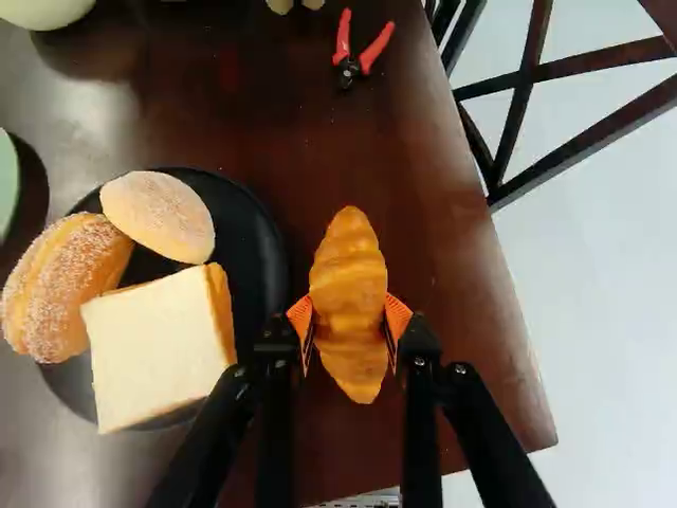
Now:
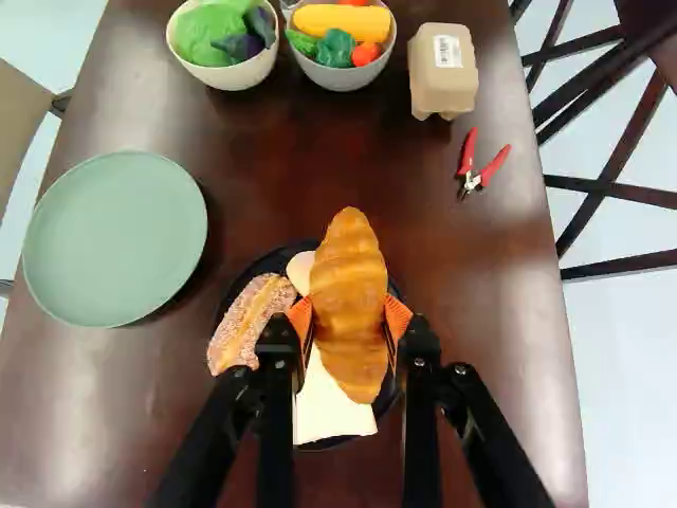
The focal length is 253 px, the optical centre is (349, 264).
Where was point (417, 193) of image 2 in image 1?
[285, 96]
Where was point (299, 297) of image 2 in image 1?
[120, 236]
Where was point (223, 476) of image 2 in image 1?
on the gripper
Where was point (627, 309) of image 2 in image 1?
[600, 235]
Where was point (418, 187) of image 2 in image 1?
[286, 90]
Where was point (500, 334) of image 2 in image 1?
[409, 243]
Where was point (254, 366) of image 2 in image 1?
[52, 330]
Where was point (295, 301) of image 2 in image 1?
[112, 240]
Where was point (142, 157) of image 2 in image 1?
out of view
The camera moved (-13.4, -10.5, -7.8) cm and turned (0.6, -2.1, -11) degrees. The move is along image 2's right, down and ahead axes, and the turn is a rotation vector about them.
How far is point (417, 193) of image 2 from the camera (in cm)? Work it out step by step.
Same point in image 1: (285, 96)
Lens distortion: small
Corrected for the turn = (285, 96) rotated by (-0.6, 2.1, 11) degrees = (328, 93)
Shift in y = 93 − 193 = -100 px
Pixels from centre = 93 − 264 = -171 px
Depth = (focal length × move down − pixels from centre × move ahead) ÷ shift = (253 × (-10.5) − (-171) × (-7.8)) ÷ (-100) = (-2656.5 − 1333.8) ÷ (-100) = -3990.3 ÷ (-100) = 39.9 cm
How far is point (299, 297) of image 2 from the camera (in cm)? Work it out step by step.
Same point in image 1: (120, 236)
Lens distortion: small
Corrected for the turn = (120, 236) rotated by (-0.6, 2.1, 11) degrees = (146, 199)
Shift in x = 146 − 299 = -153 px
Pixels from centre = 146 − 349 = -203 px
Depth = (focal length × move right − pixels from centre × move ahead) ÷ shift = (253 × (-13.4) − (-203) × (-7.8)) ÷ (-153) = (-3390.2 − 1583.4) ÷ (-153) = -4973.6 ÷ (-153) = 32.5 cm
